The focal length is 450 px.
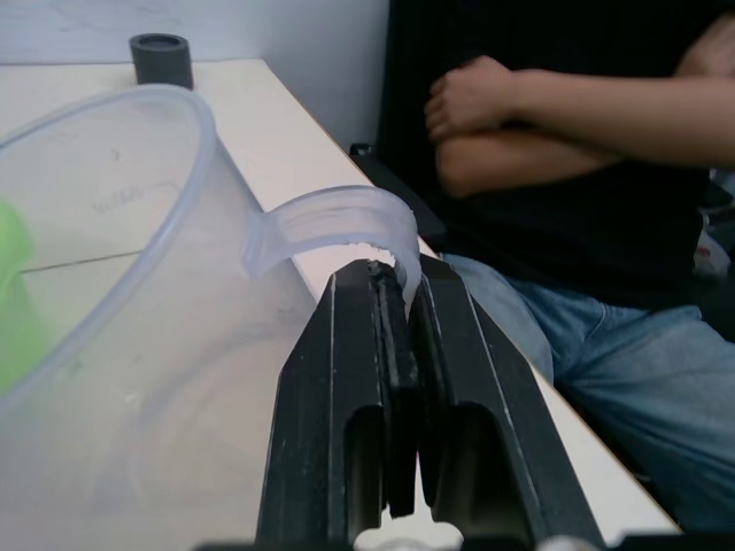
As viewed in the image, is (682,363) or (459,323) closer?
(459,323)

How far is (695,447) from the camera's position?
0.53 meters

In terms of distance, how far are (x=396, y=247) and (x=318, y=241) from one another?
0.051 ft

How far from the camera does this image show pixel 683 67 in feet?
1.69

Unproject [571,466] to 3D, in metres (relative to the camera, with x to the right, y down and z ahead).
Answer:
(0.026, 0.025, 0.056)

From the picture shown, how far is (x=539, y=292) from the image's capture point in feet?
2.17

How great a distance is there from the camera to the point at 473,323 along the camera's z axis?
0.221 feet

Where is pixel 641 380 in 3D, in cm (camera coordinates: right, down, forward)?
(36.4, 14.4, 58.7)

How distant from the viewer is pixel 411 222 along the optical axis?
0.09 metres

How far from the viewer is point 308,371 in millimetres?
62

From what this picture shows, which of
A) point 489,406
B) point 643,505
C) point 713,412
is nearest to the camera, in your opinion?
point 489,406

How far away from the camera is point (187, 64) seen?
0.49 m

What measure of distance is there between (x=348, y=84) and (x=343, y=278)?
0.82 meters

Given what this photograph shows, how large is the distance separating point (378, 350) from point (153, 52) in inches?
20.42

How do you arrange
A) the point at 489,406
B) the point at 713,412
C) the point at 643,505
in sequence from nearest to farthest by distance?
the point at 489,406
the point at 643,505
the point at 713,412

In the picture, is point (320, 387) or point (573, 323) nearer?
point (320, 387)

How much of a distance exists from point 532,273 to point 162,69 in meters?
0.55

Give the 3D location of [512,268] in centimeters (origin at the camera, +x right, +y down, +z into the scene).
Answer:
(21.8, -0.5, 66.8)

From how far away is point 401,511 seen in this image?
67 mm

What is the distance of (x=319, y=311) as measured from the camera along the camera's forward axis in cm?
7.1

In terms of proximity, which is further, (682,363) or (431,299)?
(682,363)

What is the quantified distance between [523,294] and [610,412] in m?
0.20
